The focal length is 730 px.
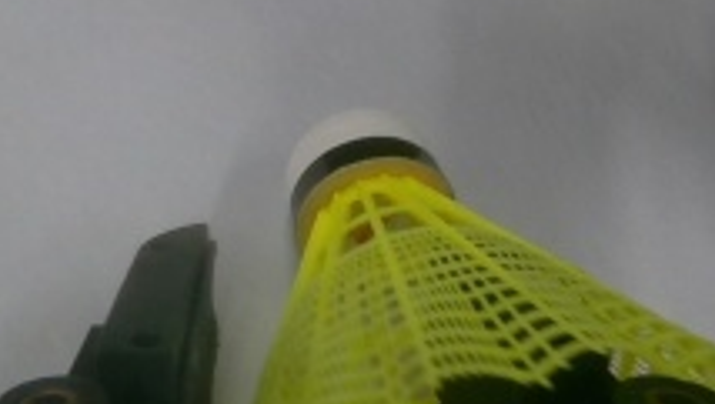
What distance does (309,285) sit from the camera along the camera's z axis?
8.7cm

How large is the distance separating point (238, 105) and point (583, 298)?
0.298 feet

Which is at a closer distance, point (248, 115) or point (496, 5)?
point (248, 115)

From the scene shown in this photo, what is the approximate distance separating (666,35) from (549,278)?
156 millimetres

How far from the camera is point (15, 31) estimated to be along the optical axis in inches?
5.72

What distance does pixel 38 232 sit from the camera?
12.0 centimetres

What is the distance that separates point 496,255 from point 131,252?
0.067 meters

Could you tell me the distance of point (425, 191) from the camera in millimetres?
100

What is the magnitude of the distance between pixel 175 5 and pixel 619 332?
0.125m

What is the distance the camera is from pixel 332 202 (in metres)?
0.110

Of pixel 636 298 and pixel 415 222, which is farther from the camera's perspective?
pixel 636 298

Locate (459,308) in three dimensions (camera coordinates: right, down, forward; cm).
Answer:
(1.0, 1.1, 7.8)

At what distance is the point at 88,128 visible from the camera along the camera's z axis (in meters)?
0.137

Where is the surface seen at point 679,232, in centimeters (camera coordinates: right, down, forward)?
(7.0, 0.7, 17.1)

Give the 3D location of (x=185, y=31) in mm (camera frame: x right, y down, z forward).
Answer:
(-39, -38, 161)

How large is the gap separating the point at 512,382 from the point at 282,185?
0.078 meters

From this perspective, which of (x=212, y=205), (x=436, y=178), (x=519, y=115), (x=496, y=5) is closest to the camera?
(x=436, y=178)

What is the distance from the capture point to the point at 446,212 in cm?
9.3

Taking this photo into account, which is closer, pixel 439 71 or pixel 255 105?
pixel 255 105

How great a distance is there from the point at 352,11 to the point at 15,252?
10.2 centimetres

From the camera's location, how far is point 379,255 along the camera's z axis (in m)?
0.085

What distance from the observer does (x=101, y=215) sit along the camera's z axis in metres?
0.126

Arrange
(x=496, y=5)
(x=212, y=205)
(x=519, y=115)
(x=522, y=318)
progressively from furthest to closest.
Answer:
(x=496, y=5) > (x=519, y=115) > (x=212, y=205) > (x=522, y=318)
